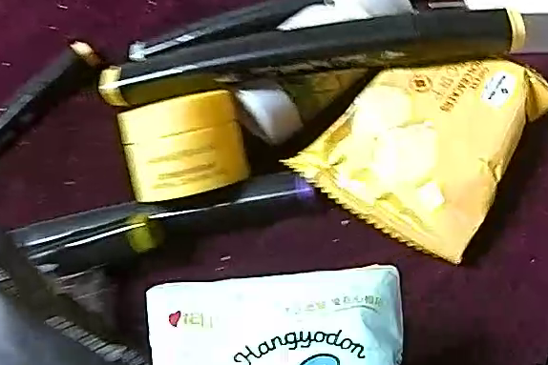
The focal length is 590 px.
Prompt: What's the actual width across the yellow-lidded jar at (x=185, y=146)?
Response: 1.6 inches.

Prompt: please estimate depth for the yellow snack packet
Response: 7.1 inches.

